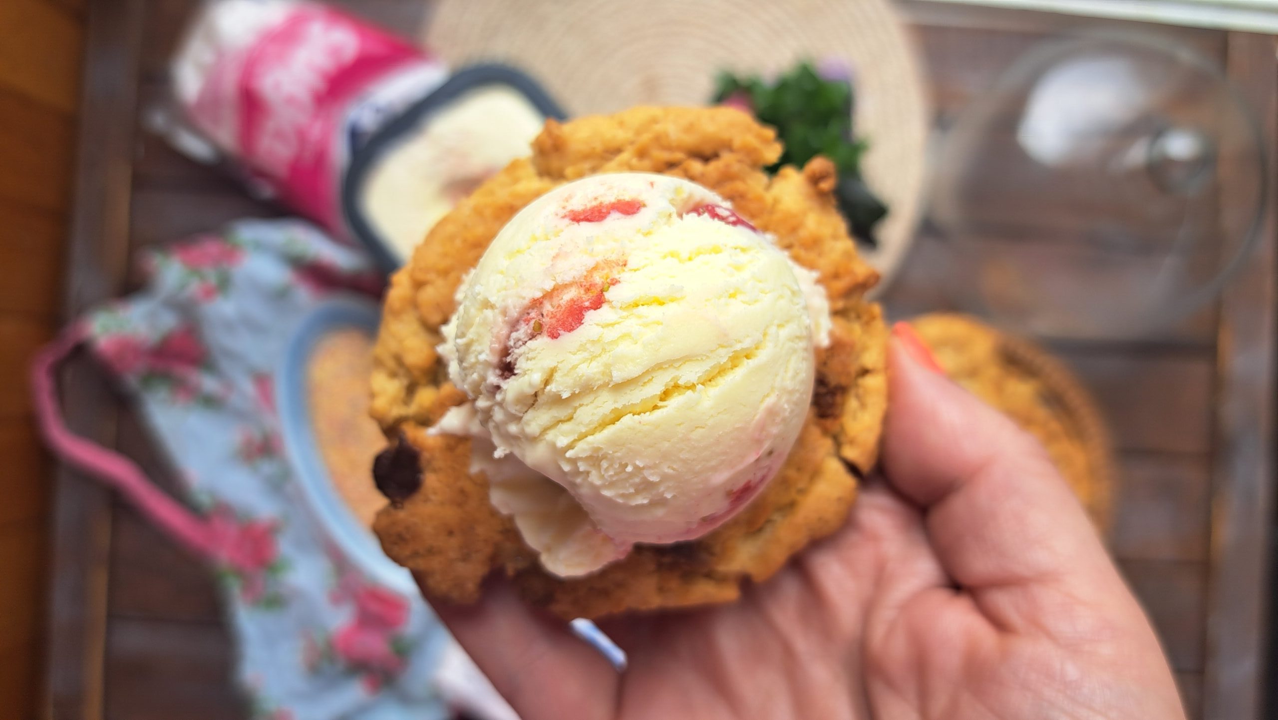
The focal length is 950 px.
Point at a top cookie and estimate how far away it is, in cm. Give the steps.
Pixel: (653, 572)
Endpoints: (389, 549), (841, 219)
Span in pixels = √((841 - 389)² + (549 - 219)²) = 560 px
Physical span ≈ 11.8 cm
Depth = focal length × physical span / span in pixels = 950 × 11.8 / 560 = 20.0 cm
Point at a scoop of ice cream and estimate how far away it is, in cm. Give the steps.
Pixel: (631, 366)
Endpoints: (539, 550), (716, 197)
Span in pixels = √((716 - 539)² + (550 - 197)²) = 395 px
Physical span ≈ 7.2 cm
Depth = focal length × physical span / span in pixels = 950 × 7.2 / 395 = 17.3 cm
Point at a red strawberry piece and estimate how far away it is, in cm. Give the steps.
Pixel: (560, 310)
Endpoints: (498, 366), (621, 261)
Span in pixels = √((621 - 498)² + (366 - 261)²) = 162 px
Physical span ≈ 2.9 cm
Depth = focal length × physical span / span in pixels = 950 × 2.9 / 162 = 17.0 cm
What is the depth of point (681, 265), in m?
0.17
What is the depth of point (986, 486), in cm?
20.8
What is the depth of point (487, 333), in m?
0.17
